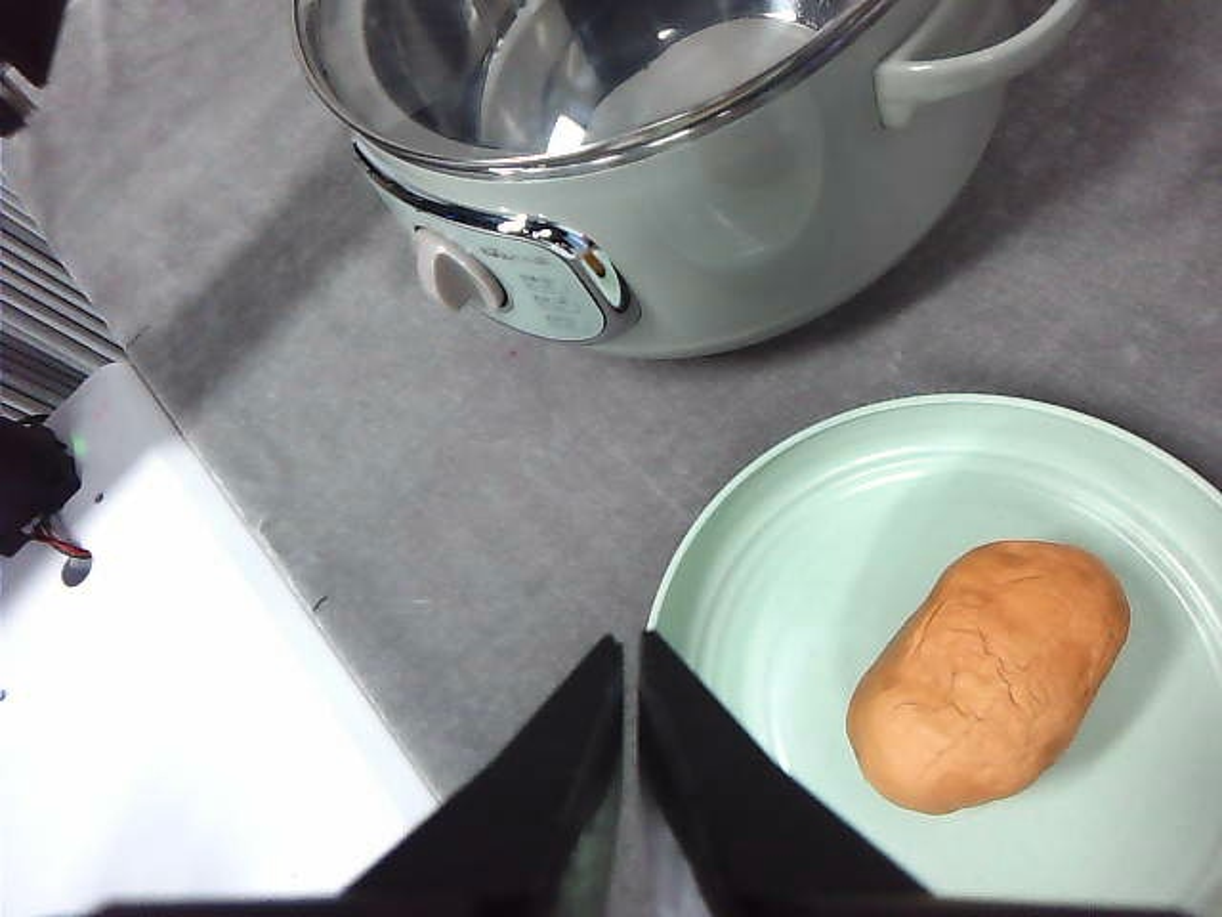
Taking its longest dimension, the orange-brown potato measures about 9 cm.
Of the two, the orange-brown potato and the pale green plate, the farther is the pale green plate.
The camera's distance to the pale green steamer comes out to 26 cm.
